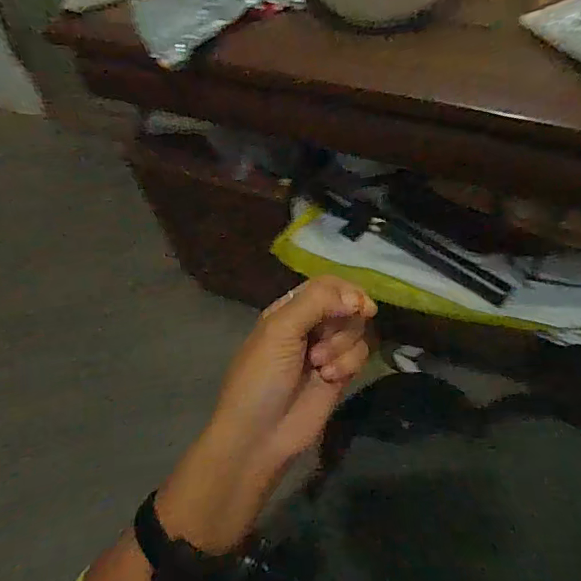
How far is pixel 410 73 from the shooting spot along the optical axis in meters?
0.642

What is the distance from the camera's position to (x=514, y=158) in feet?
2.143

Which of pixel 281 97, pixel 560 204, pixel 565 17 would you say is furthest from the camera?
pixel 281 97

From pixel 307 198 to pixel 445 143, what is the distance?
216mm

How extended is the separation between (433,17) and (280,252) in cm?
38.3

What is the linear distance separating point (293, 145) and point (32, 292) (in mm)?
414

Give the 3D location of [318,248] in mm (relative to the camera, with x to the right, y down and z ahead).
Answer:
(45, -67, 770)

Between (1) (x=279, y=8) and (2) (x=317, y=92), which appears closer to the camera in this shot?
(1) (x=279, y=8)

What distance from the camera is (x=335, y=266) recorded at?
2.520ft

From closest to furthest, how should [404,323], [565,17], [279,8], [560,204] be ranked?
[565,17] → [279,8] → [560,204] → [404,323]

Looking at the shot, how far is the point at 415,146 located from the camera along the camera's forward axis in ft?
2.305

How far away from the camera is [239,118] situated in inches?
27.89

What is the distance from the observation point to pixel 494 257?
0.702 meters

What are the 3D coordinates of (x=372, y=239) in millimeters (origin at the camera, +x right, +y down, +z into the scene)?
(129, -80, 757)

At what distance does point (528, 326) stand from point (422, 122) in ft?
1.062

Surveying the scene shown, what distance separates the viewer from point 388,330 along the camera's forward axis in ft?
3.141

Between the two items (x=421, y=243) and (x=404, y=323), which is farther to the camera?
(x=404, y=323)

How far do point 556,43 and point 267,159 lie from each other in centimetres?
40.1

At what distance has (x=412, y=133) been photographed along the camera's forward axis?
697 millimetres

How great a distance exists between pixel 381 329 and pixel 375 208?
30.3cm

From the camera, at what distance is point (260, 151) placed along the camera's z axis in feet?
2.409

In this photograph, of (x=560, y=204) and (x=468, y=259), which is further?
(x=468, y=259)

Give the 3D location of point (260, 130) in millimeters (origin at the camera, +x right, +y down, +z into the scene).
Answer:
(-45, -239, 721)
